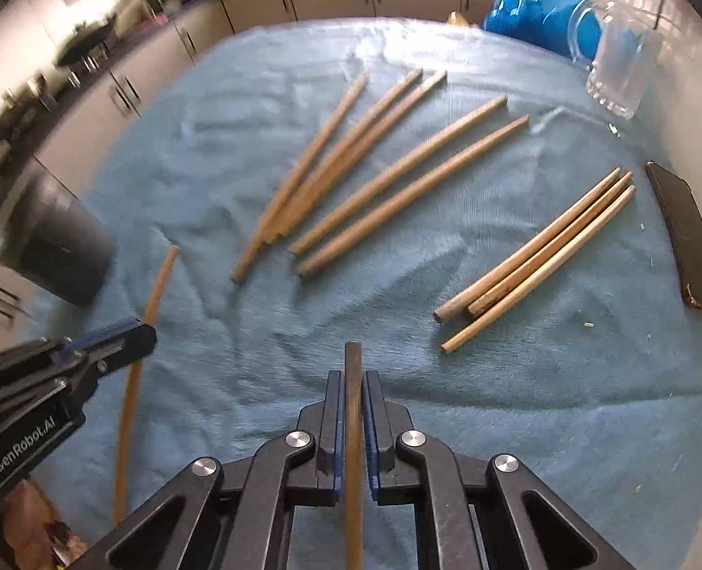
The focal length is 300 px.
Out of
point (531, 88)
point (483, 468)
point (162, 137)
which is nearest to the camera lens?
point (483, 468)

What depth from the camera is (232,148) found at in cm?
22.1

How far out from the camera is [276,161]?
0.672 ft

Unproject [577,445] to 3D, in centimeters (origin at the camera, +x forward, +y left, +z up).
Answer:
(10.5, -11.8, -8.1)

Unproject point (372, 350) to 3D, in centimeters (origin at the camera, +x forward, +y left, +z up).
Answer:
(14.2, -1.1, -3.1)

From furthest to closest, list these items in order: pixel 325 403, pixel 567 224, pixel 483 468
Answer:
1. pixel 567 224
2. pixel 325 403
3. pixel 483 468

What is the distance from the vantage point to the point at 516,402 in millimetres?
122

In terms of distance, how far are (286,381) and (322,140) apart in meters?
0.167

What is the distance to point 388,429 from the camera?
82 mm

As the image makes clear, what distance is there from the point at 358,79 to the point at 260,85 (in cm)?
10.8

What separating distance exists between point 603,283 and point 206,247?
0.836 feet

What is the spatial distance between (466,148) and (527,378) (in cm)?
16.0

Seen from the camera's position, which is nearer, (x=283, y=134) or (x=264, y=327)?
(x=264, y=327)

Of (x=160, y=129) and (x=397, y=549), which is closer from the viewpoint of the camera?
(x=397, y=549)

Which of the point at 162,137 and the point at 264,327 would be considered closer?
the point at 264,327

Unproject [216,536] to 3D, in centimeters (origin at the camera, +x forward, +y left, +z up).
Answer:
(4.7, 3.2, -5.8)

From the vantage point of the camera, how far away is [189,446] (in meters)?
0.128

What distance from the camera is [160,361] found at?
15.0 cm

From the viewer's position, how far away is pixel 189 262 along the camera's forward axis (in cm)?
17.7

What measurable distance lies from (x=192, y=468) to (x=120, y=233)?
234 millimetres

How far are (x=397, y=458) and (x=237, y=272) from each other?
5.27 inches

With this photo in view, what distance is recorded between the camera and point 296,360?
0.143 meters

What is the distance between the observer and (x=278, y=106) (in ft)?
0.787
